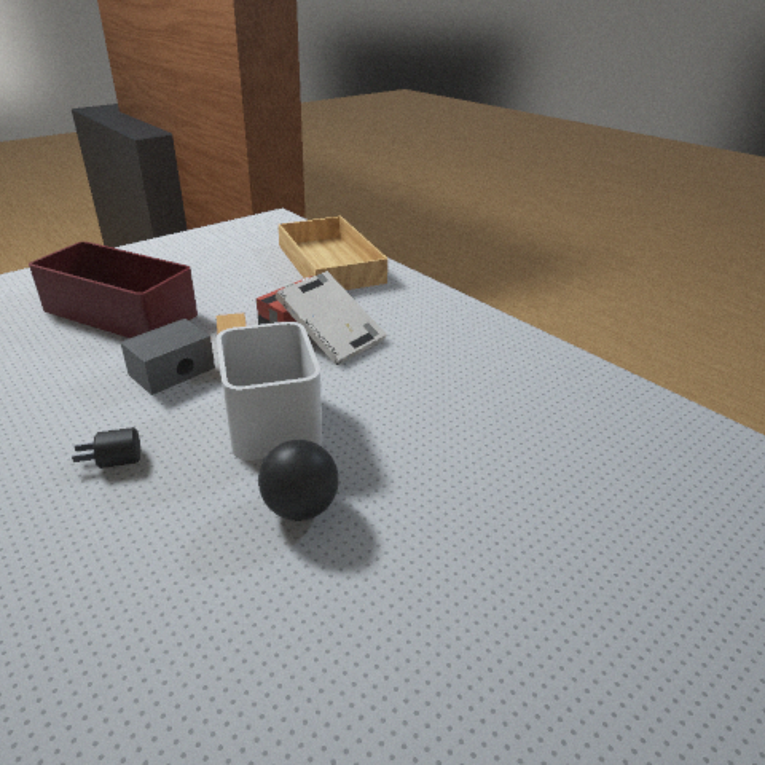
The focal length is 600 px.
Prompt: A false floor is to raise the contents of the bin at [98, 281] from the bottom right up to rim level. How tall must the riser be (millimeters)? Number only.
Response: 54

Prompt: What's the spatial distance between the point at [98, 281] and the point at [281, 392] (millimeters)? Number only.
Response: 410

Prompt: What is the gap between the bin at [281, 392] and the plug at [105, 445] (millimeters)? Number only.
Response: 72

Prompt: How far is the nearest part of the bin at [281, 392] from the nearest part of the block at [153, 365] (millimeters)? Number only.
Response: 52

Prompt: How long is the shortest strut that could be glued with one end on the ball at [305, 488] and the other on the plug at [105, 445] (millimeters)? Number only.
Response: 110

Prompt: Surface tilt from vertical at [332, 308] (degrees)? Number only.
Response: 64

